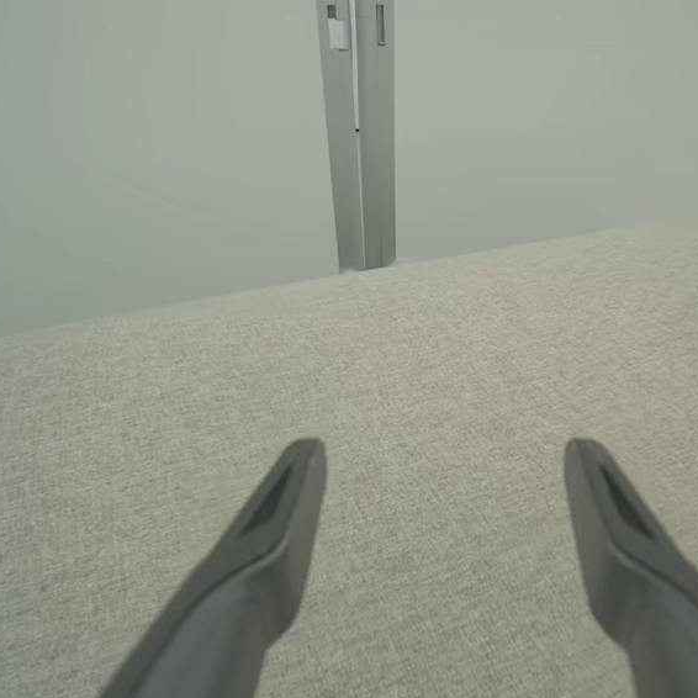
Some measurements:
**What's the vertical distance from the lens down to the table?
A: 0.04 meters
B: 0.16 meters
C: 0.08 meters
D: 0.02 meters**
B

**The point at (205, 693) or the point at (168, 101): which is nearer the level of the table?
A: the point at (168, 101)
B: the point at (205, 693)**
A

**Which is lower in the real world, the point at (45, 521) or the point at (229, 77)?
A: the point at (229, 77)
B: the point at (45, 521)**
B

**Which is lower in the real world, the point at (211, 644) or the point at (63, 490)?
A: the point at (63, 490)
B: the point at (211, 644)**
A

